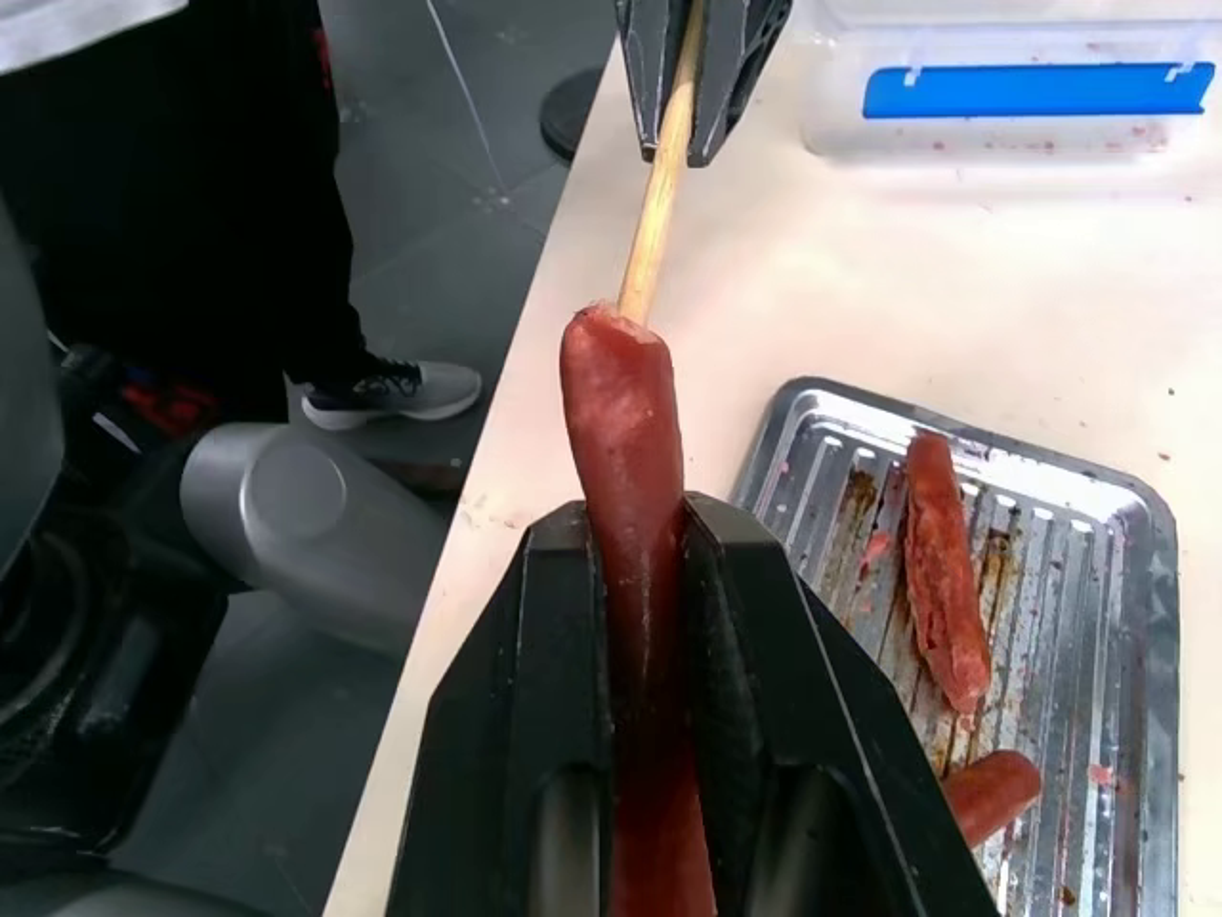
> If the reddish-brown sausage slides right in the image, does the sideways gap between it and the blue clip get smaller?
yes
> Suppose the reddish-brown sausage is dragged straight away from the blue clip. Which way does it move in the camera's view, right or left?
left
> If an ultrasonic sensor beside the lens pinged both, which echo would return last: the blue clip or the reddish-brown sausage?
the blue clip
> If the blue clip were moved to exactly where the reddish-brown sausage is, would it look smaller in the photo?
no
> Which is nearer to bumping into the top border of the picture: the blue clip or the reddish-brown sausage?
the blue clip
